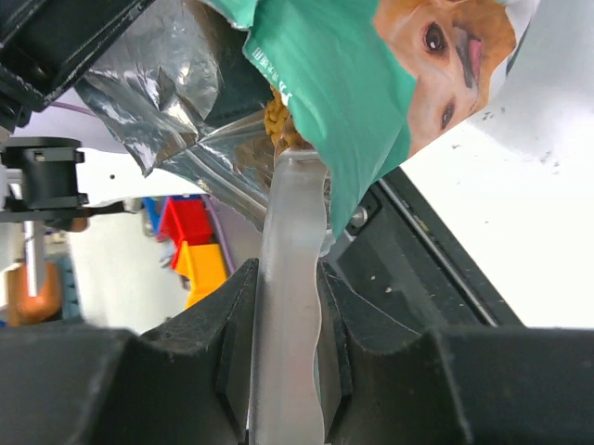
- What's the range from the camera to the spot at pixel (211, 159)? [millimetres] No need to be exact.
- 183 millimetres
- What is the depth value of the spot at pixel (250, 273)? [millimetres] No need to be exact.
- 123 millimetres
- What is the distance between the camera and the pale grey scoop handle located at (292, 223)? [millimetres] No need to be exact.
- 132 millimetres
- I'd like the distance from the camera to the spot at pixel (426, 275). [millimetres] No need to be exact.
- 432 millimetres
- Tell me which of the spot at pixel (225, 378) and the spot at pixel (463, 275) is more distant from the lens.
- the spot at pixel (463, 275)
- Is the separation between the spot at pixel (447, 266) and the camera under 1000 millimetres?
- yes
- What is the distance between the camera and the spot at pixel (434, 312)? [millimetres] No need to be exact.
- 425 millimetres
